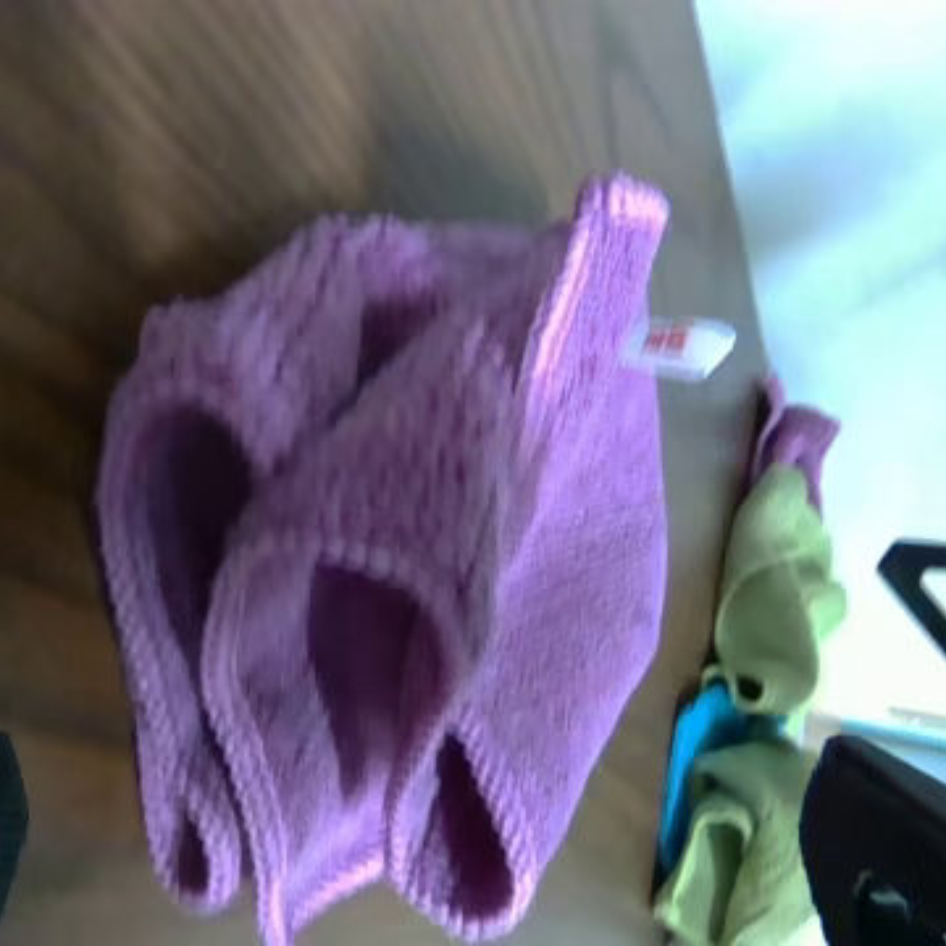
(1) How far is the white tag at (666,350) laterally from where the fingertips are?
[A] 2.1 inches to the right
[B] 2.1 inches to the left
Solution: A
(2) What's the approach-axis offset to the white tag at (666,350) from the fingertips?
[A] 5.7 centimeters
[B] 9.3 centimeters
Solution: B
